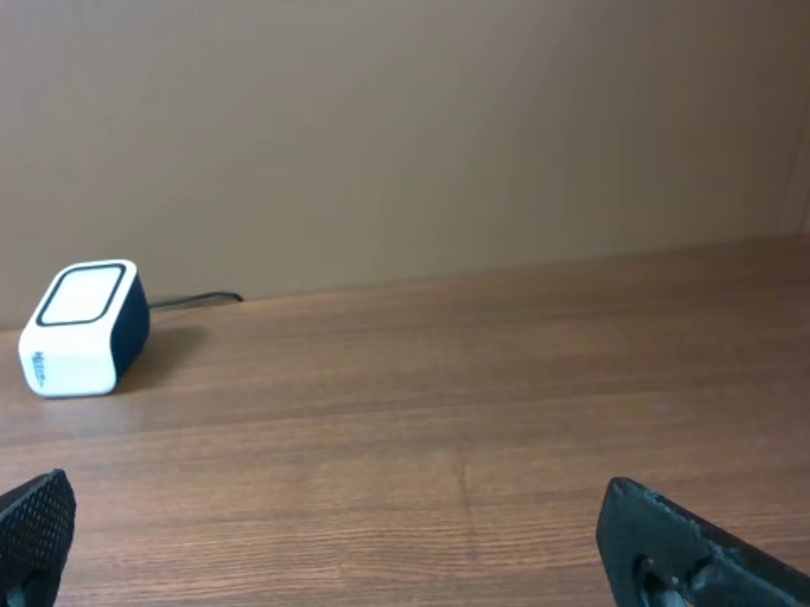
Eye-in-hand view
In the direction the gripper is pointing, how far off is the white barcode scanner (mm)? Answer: Around 353 mm to go.
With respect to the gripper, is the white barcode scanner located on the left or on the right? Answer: Confirmed: left.
